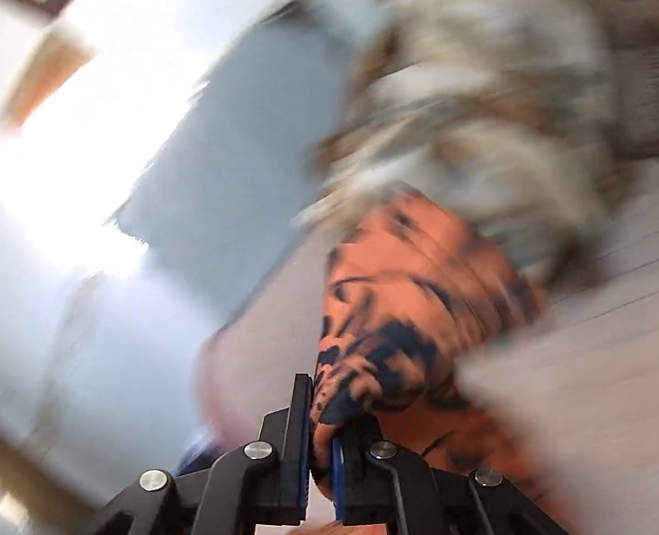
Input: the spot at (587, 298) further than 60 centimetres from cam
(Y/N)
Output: N
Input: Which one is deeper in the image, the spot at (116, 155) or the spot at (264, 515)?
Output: The farther one is the spot at (116, 155).
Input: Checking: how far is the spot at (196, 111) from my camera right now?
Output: About 57.0 centimetres.
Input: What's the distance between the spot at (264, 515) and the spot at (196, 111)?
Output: It comes to 66.9 centimetres.
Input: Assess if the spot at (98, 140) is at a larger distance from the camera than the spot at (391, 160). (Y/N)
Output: Y
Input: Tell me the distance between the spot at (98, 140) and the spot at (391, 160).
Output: Roughly 72.6 centimetres in a straight line.
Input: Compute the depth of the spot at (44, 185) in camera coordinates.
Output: About 64.5 centimetres from the camera.
